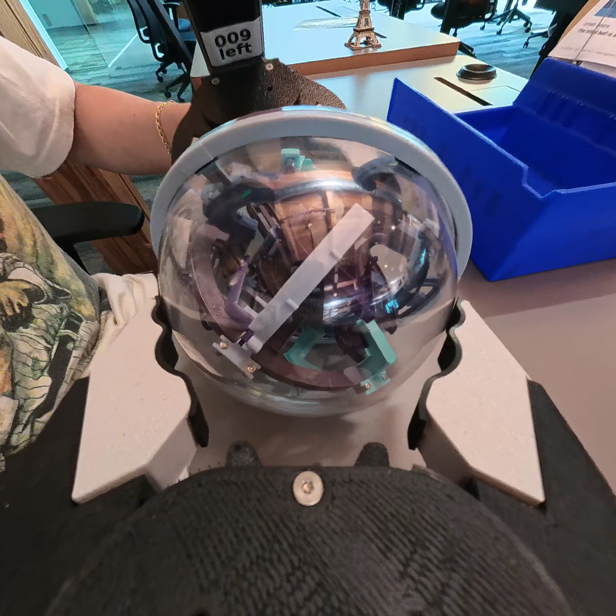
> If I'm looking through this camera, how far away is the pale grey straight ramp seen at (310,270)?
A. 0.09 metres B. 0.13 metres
A
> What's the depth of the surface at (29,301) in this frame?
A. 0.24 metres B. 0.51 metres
A
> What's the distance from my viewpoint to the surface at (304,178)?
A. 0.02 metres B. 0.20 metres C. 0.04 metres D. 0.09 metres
D
